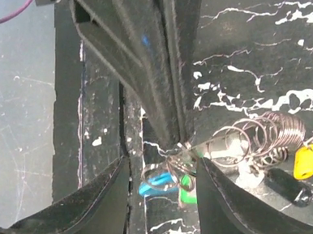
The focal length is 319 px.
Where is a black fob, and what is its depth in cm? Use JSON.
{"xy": [282, 184], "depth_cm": 31.3}
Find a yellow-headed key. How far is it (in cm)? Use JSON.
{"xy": [307, 160], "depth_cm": 29.2}
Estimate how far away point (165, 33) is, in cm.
12.6
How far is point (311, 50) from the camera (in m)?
0.32
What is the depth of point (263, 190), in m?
0.32
